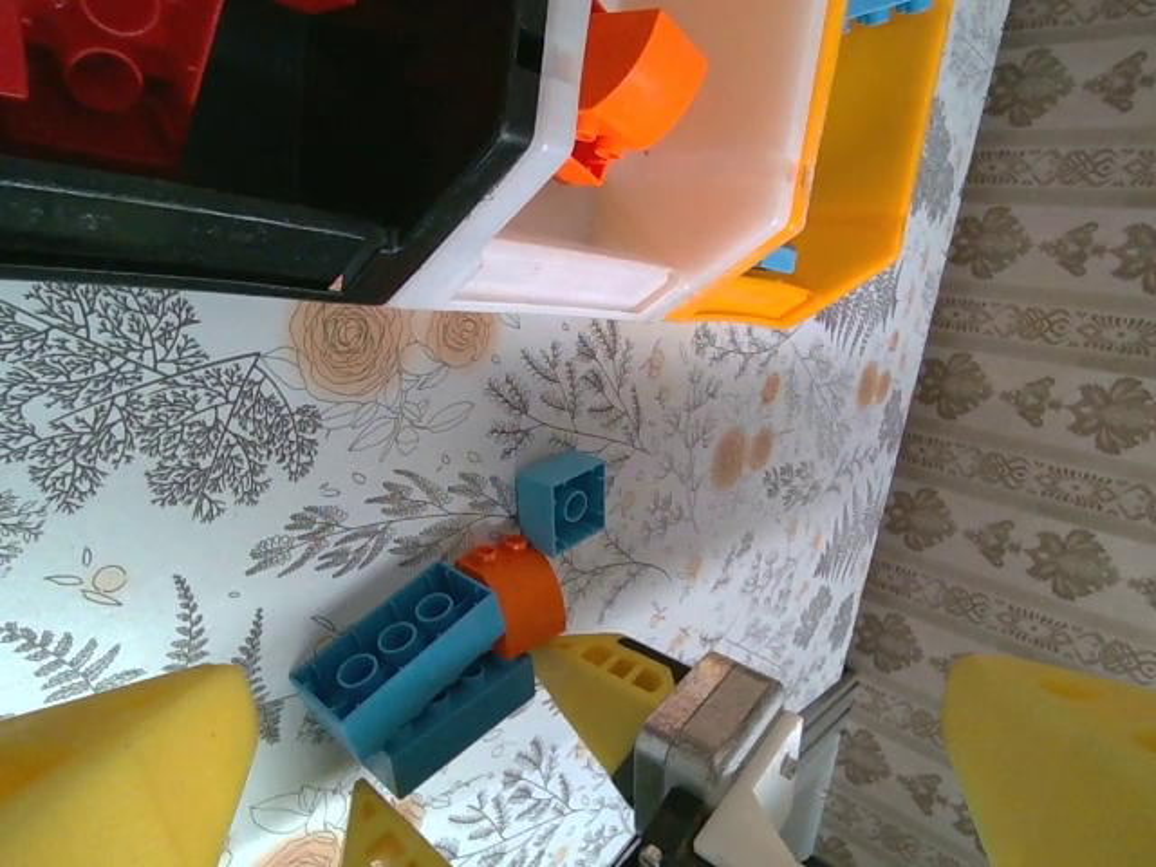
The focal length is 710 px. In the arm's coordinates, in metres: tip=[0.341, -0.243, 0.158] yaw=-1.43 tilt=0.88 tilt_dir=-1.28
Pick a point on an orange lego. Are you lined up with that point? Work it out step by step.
Orange lego: at (519, 577)
Going straight down, the gripper lands at: (173, 457)
Gap right in the picture: about 0.099 m
Gap up in the picture: about -0.073 m
Picture right, in the arm's axes = (cos(yaw), sin(yaw)) = (cos(-1.43), sin(-1.43)) = (0.140, -0.990)
Picture up, in the arm's axes = (-sin(yaw), cos(yaw)) = (0.990, 0.140)
Move = gap right * picture right + gap up * picture up = 0.099 * (0.140, -0.990) + (-0.073) * (0.990, 0.140) = (-0.058, -0.108) m
Target = tip + move = (0.341, -0.243) + (-0.058, -0.108) = (0.283, -0.351) m
Distance to move = sqrt((-0.058)^2 + (-0.108)^2) = 0.123 m
Lined up (within 0.02 m)? 0.123 >= 0.02, so no
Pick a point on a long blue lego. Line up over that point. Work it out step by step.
Long blue lego: at (374, 678)
Going straight down, the gripper lands at: (173, 457)
Gap right in the picture: about 0.036 m
Gap up in the picture: about -0.081 m
Picture right, in the arm's axes = (cos(yaw), sin(yaw)) = (cos(-1.43), sin(-1.43)) = (0.140, -0.990)
Picture up, in the arm's axes = (-sin(yaw), cos(yaw)) = (0.990, 0.140)
Move = gap right * picture right + gap up * picture up = 0.036 * (0.140, -0.990) + (-0.081) * (0.990, 0.140) = (-0.075, -0.047) m
Target = tip + move = (0.341, -0.243) + (-0.075, -0.047) = (0.266, -0.290) m
Distance to move = sqrt((-0.075)^2 + (-0.047)^2) = 0.089 m
Lined up before the move (within 0.02 m)? 0.089 >= 0.02, so no
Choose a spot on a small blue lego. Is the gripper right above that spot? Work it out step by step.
Small blue lego: at (564, 486)
Going straight down, the gripper lands at: (173, 457)
Gap right in the picture: about 0.131 m
Gap up in the picture: about -0.049 m
Picture right, in the arm's axes = (cos(yaw), sin(yaw)) = (cos(-1.43), sin(-1.43)) = (0.140, -0.990)
Picture up, in the arm's axes = (-sin(yaw), cos(yaw)) = (0.990, 0.140)
Move = gap right * picture right + gap up * picture up = 0.131 * (0.140, -0.990) + (-0.049) * (0.990, 0.140) = (-0.030, -0.137) m
Target = tip + move = (0.341, -0.243) + (-0.030, -0.137) = (0.311, -0.380) m
Distance to move = sqrt((-0.030)^2 + (-0.137)^2) = 0.140 m
Lined up (within 0.02 m)? 0.140 >= 0.02, so no
